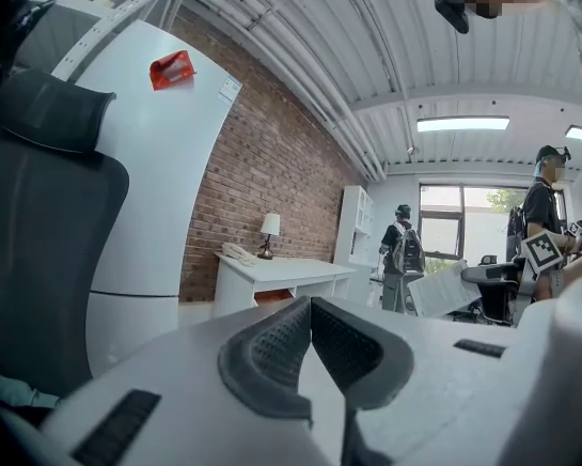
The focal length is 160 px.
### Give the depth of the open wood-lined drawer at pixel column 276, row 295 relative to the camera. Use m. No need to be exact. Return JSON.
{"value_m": 1.0}

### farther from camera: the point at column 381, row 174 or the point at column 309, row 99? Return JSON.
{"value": "point at column 381, row 174"}

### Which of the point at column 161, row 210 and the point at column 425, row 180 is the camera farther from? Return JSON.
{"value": "point at column 425, row 180"}

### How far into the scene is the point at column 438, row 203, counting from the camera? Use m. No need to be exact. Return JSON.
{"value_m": 2.5}

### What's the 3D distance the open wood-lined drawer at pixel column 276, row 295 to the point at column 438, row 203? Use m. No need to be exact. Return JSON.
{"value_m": 3.6}

